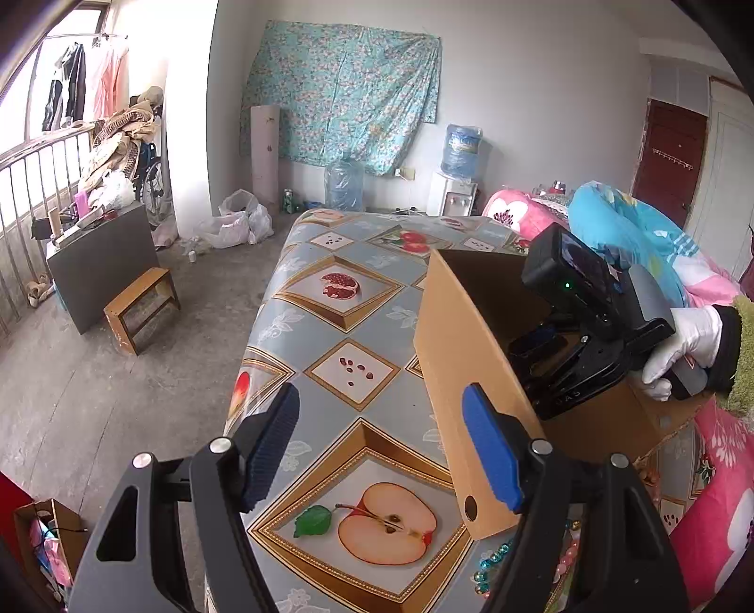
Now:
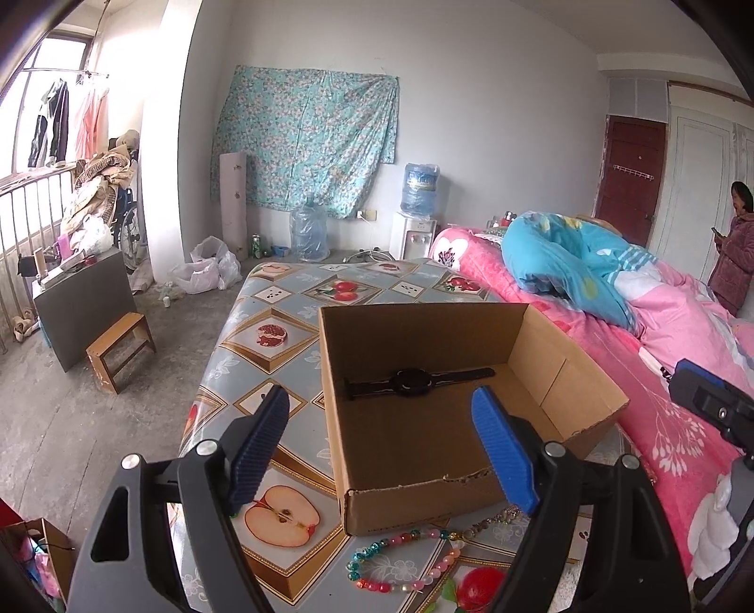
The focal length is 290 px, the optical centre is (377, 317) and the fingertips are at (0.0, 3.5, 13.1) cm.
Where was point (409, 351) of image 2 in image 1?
[516, 311]
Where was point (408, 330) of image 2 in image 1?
[519, 286]
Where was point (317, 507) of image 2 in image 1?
[432, 507]
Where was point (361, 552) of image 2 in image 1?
[490, 558]
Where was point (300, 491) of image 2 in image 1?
[409, 488]
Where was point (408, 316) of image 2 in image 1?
[522, 269]
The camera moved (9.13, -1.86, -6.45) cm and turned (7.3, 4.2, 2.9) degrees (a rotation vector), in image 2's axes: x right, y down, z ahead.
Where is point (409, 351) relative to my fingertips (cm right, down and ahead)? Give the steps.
Same point in image 1: (516, 311)
Lens distortion: too large to triangulate
Depth ≈ 38.5 cm
Right of the camera = (x - centre x) * depth / focal length = (409 - 377) * 38.5 / 290 = 4.2 cm
Down from the camera = (y - centre y) * depth / focal length = (351 - 317) * 38.5 / 290 = 4.5 cm
Offset = (right, down, depth) - fingertips = (4.2, 4.5, 38.5) - (0.0, 3.5, 13.1) = (4.2, 1.0, 25.4) cm
Is that point where the fingertips would close? no
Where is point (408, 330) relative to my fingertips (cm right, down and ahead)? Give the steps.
Same point in image 1: (519, 286)
Lens distortion: too large to triangulate
Depth ≈ 36.9 cm
Right of the camera = (x - centre x) * depth / focal length = (408 - 377) * 36.9 / 290 = 3.9 cm
Down from the camera = (y - centre y) * depth / focal length = (330 - 317) * 36.9 / 290 = 1.7 cm
Offset = (right, down, depth) - fingertips = (3.9, 1.7, 36.9) - (0.0, 3.5, 13.1) = (3.9, -1.8, 23.8) cm
Is that point where the fingertips would close? no
